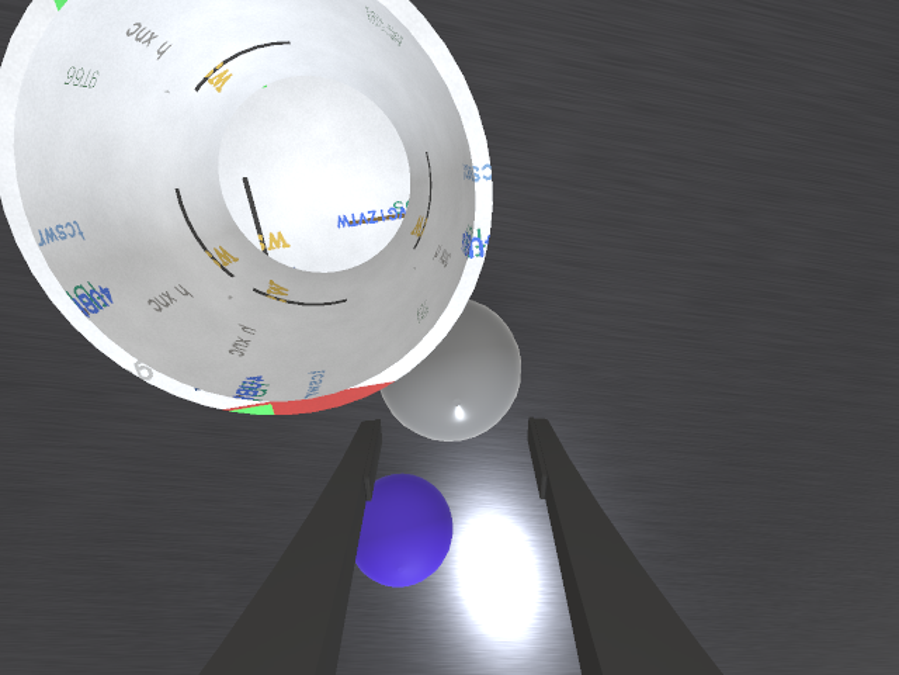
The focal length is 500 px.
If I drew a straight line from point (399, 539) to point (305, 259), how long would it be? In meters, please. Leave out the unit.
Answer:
0.142
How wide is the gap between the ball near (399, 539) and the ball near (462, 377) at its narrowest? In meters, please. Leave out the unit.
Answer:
0.038
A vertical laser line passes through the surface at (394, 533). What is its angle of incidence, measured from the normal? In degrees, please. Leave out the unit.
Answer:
37
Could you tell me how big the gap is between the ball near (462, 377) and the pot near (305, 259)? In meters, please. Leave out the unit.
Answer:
0.010
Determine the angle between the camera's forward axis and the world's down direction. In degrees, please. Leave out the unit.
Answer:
22
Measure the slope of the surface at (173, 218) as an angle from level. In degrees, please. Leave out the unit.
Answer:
79
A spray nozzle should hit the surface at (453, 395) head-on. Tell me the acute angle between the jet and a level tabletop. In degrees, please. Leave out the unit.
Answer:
83
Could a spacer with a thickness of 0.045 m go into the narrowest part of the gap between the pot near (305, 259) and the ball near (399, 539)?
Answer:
Yes
